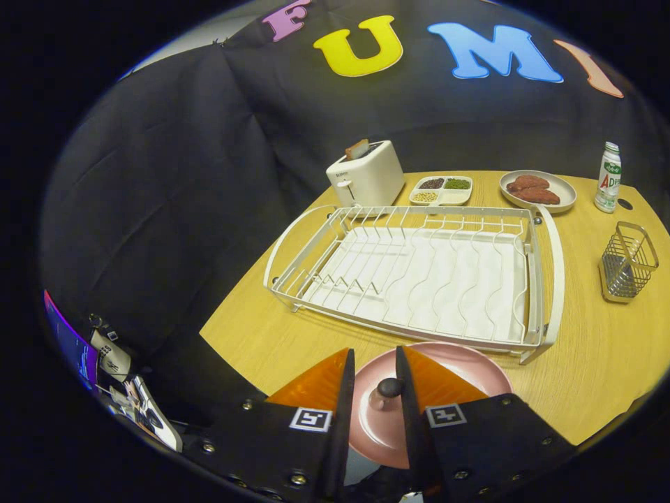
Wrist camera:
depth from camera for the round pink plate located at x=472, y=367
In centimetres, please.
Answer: roughly 19.8 centimetres
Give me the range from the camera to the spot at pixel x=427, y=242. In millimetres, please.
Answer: roughly 406 millimetres
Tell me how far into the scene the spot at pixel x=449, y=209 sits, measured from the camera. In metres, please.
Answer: roughly 0.348 metres
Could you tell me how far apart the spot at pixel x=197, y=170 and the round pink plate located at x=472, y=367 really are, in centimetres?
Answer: roughly 101.5 centimetres
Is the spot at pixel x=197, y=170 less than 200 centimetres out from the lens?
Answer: yes
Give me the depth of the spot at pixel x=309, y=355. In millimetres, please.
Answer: roughly 319 millimetres
